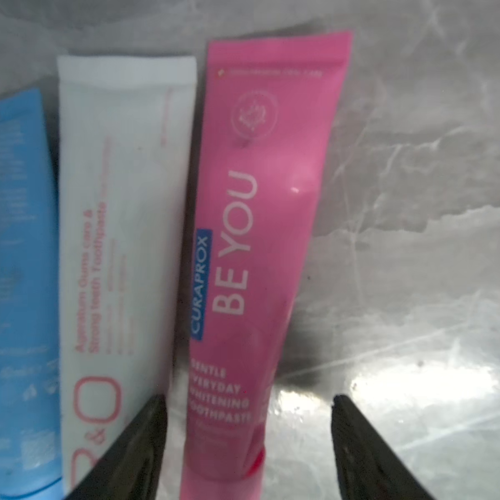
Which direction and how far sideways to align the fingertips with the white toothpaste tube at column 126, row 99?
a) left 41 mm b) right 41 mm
a
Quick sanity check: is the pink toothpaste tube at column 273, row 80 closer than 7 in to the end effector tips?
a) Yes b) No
a
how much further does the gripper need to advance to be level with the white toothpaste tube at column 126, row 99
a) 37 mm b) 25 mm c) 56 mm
a
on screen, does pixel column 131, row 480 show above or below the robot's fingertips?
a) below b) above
a
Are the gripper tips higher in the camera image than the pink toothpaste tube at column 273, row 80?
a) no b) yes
a
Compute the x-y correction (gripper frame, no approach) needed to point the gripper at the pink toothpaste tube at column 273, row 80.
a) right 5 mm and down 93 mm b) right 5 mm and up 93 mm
b
